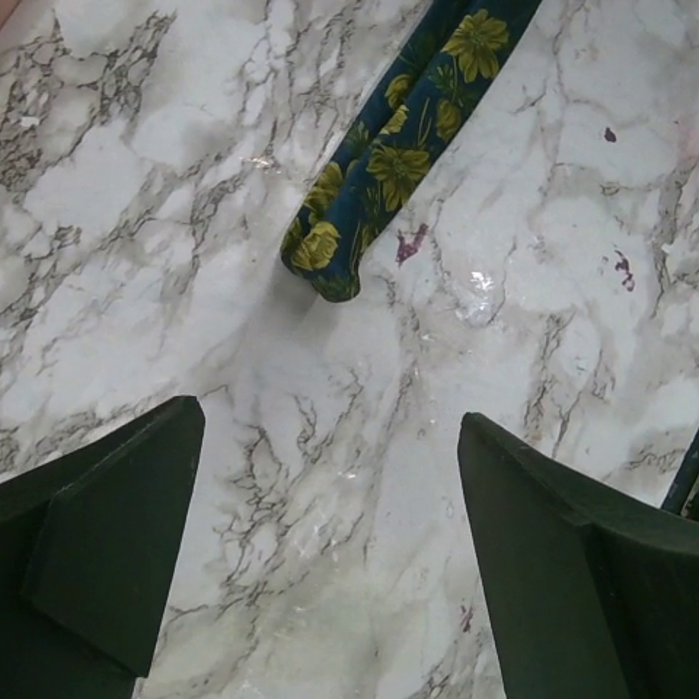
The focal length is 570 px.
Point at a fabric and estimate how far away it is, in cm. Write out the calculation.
Position in the image: (462, 42)
Opposite edges: (365, 106), (438, 153)
Apparent span = sqrt((438 - 365)^2 + (153 - 106)^2) = 87 px
Actual span ≈ 4.6 cm
Distance from the camera = focal length * actual span / apparent span = 570 * 4.6 / 87 = 30.1 cm
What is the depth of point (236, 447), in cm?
28.4
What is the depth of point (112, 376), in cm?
27.4
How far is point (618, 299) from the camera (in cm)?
33.5
